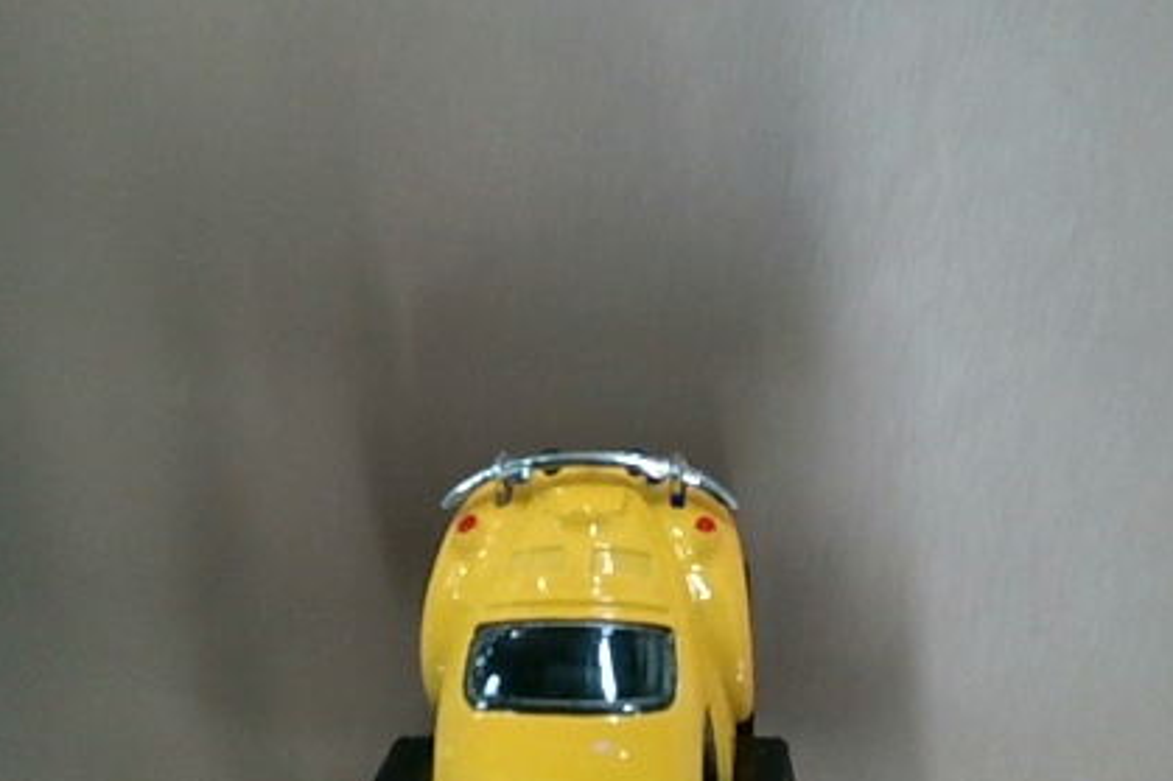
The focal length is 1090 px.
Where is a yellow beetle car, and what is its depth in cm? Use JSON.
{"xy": [586, 625], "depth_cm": 13.6}
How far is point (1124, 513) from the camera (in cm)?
17.1
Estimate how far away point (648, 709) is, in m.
0.134
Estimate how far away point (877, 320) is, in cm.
16.9
